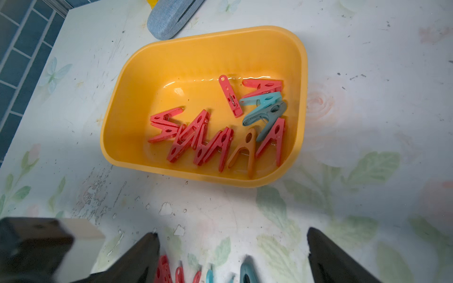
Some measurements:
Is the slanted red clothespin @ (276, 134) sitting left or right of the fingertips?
right

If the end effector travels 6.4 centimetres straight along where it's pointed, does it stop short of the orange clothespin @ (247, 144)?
Yes

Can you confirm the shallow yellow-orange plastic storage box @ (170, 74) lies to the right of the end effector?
No

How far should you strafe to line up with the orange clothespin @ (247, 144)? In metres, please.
0.023 right

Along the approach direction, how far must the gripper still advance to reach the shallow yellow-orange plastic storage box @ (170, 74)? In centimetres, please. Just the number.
22.4

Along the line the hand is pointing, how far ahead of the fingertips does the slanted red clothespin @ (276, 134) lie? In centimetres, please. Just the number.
12.2

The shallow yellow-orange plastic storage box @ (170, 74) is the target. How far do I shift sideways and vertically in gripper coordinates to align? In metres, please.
0.098 left and 0.070 up

